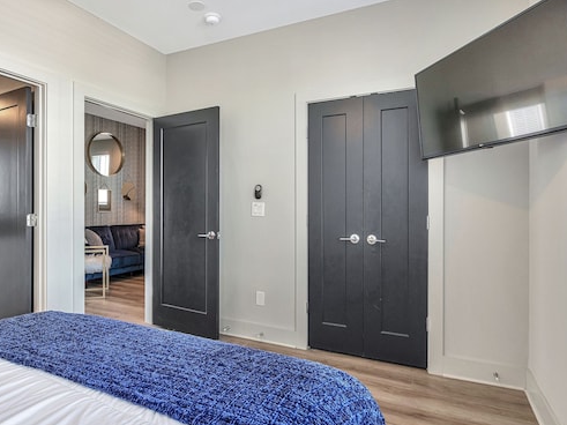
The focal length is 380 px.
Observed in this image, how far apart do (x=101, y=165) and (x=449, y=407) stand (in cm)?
626

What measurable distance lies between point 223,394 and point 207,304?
2.36 meters

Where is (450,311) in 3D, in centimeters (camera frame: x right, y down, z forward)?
(119, 71, 285)

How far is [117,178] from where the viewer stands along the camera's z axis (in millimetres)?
6715

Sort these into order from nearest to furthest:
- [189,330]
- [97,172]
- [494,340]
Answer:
[494,340] → [189,330] → [97,172]

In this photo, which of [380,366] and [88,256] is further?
[88,256]

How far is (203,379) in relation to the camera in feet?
3.83

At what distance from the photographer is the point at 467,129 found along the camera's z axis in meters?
2.40

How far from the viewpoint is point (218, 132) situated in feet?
11.0

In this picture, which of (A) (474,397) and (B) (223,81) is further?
(B) (223,81)

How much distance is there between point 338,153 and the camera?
10.4 ft

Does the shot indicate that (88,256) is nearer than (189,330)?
No

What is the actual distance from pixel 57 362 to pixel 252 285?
2302 millimetres

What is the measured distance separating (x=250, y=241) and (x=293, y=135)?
3.40 feet

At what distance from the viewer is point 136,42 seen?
11.4ft

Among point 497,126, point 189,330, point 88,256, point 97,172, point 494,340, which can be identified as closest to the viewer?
point 497,126

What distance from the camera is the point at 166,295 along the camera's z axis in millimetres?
3646

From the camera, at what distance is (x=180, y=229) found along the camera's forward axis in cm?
357

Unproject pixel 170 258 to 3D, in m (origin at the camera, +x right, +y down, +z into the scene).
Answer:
(-1.11, 0.44, 3.64)

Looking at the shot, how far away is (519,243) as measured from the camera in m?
2.69

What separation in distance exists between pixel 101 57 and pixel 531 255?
11.7 ft

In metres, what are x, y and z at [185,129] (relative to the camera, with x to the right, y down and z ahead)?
(-0.94, -0.78, 3.53)

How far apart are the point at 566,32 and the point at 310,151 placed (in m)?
1.83
